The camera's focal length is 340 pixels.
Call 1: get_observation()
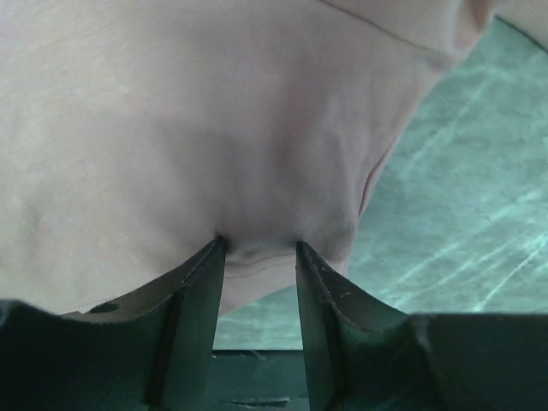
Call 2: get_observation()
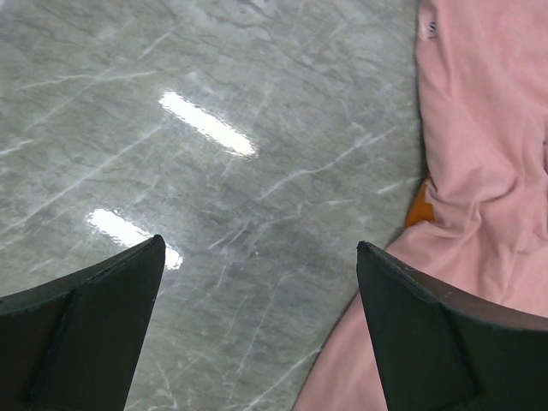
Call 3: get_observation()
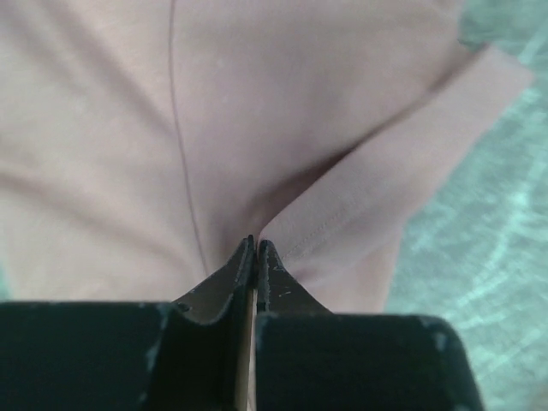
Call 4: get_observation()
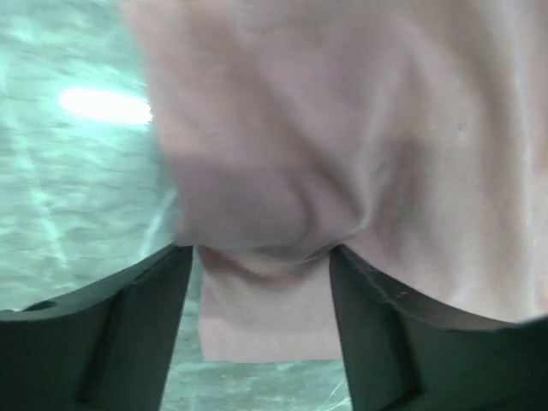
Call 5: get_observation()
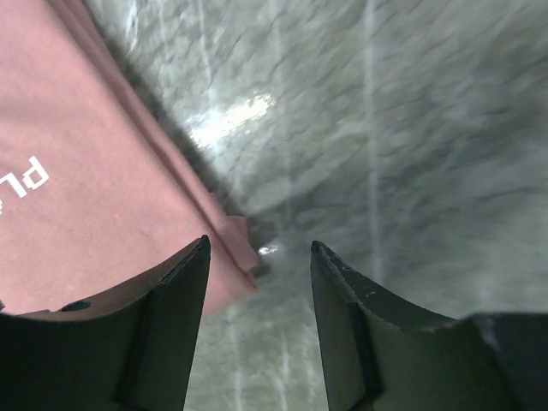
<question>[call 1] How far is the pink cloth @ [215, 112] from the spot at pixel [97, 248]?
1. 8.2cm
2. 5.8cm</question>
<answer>1</answer>
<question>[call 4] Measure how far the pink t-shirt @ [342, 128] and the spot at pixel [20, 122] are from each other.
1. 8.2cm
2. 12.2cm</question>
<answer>2</answer>
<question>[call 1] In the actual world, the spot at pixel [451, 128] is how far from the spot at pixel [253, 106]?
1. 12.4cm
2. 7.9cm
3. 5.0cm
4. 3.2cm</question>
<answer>2</answer>
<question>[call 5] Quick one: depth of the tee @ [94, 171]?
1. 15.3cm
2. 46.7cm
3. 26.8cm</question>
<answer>1</answer>
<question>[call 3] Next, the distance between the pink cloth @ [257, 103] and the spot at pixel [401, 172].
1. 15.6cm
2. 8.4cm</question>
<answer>2</answer>
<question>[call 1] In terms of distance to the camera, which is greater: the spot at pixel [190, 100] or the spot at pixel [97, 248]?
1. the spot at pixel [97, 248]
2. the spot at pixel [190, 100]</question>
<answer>1</answer>
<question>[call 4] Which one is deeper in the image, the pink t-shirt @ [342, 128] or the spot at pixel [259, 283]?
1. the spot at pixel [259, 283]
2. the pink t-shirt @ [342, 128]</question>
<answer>1</answer>
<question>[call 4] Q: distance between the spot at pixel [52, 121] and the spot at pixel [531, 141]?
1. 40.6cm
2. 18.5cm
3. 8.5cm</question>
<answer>2</answer>
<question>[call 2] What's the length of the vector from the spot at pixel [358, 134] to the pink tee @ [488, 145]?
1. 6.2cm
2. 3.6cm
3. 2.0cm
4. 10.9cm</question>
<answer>4</answer>
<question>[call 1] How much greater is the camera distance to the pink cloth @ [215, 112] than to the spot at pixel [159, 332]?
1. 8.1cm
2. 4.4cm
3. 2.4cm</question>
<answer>2</answer>
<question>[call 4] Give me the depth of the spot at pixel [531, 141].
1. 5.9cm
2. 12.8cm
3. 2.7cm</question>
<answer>2</answer>
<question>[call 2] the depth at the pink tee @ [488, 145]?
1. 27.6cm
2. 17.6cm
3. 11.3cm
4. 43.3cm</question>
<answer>1</answer>
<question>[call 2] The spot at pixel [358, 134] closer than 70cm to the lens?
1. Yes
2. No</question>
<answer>1</answer>
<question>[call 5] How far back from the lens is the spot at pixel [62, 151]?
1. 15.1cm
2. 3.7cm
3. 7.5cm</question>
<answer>1</answer>
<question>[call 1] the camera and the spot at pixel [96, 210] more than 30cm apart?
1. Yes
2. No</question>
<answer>2</answer>
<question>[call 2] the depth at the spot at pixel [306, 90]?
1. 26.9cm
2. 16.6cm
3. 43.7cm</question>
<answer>1</answer>
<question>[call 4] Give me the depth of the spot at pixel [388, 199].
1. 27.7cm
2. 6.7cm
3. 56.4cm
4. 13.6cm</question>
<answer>4</answer>
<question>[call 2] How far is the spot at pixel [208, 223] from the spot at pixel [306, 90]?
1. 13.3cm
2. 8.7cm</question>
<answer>1</answer>
